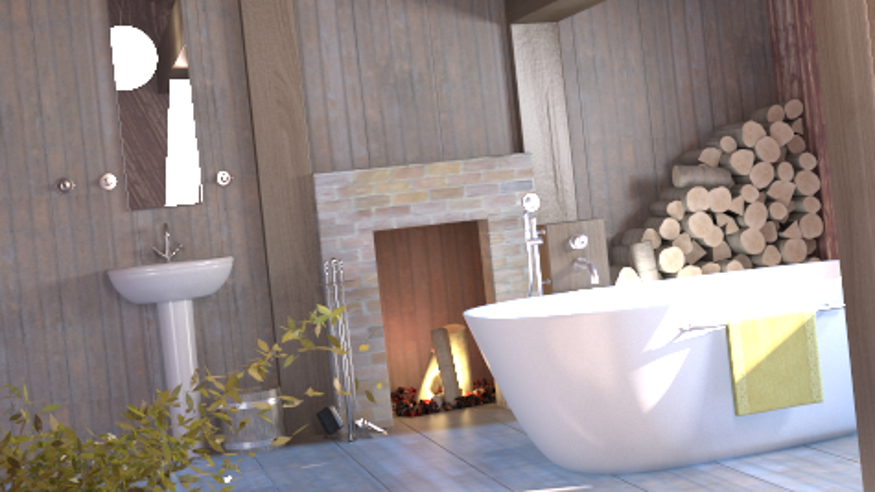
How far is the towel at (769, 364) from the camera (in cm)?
615.2
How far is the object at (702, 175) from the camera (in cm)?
860.3
